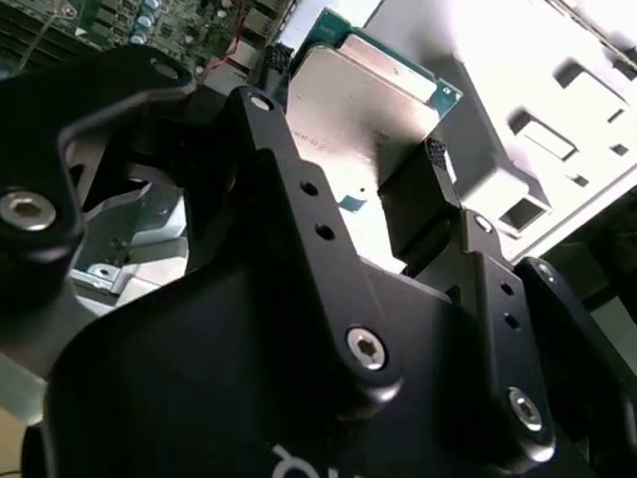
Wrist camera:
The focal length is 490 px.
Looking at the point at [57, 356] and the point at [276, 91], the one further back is the point at [276, 91].
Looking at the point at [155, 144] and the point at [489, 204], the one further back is the point at [489, 204].
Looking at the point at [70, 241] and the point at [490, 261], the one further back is the point at [490, 261].
